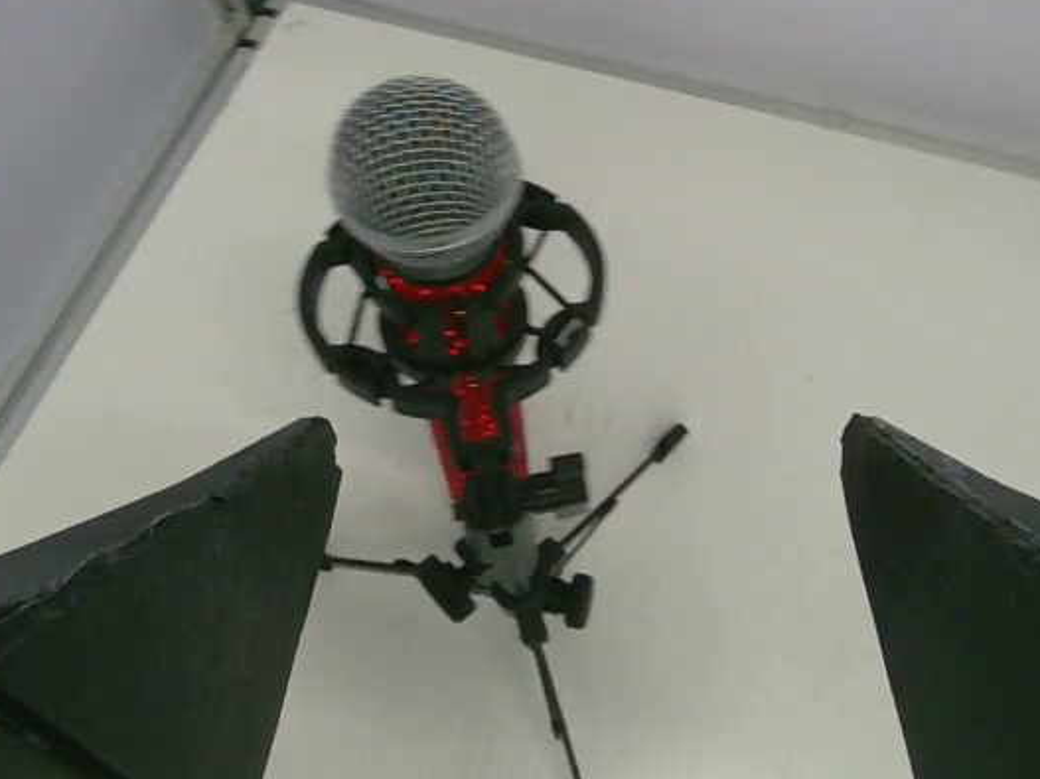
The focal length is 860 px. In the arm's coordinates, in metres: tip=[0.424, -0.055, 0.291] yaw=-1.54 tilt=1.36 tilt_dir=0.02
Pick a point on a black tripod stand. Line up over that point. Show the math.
Black tripod stand: at (516, 578)
Where the gripper would land: (579, 653)
Error right in the image ≈ -0.025 m
Error up in the image ≈ 0.018 m
Image right, in the arm's axes = (cos(yaw), sin(yaw)) = (cos(-1.54), sin(-1.54)) = (0.031, -1.000)
Image up, in the arm's axes = (-sin(yaw), cos(yaw)) = (1.000, 0.031)
Move = error right × image right + error up × image up = -0.025 × (0.031, -1.000) + 0.018 × (1.000, 0.031) = (0.017, 0.026) m
Goal = tip + move = (0.424, -0.055) + (0.017, 0.026) = (0.441, -0.029) m
Length of the move = √(0.017² + 0.026²) = 0.031 m
Already lined up (within 0.02 m)? 0.031 ≥ 0.02, so no
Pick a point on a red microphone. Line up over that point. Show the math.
Red microphone: at (462, 423)
Where the gripper would land: (579, 653)
Error right in the image ≈ -0.042 m
Error up in the image ≈ 0.057 m
Image right, in the arm's axes = (cos(yaw), sin(yaw)) = (cos(-1.54), sin(-1.54)) = (0.031, -1.000)
Image up, in the arm's axes = (-sin(yaw), cos(yaw)) = (1.000, 0.031)
Move = error right × image right + error up × image up = -0.042 × (0.031, -1.000) + 0.057 × (1.000, 0.031) = (0.056, 0.044) m
Goal = tip + move = (0.424, -0.055) + (0.056, 0.044) = (0.480, -0.011) m
Length of the move = √(0.056² + 0.044²) = 0.071 m
Already lined up (within 0.02 m)? 0.071 ≥ 0.02, so no
